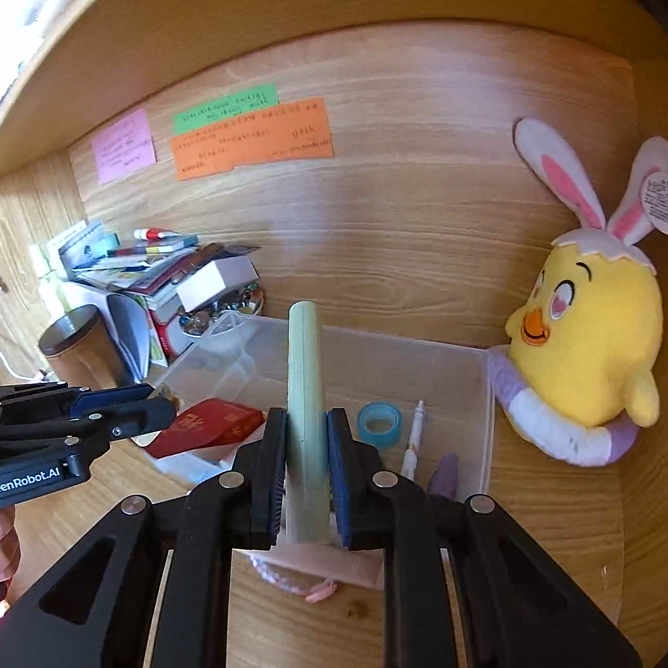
Is the pale green tube under 1 in across? True or false?
Answer:
true
Suppose the pale green tube doesn't move. Would the blue tape roll have to travel farther from the camera or closer to the camera to reach it?
Answer:
closer
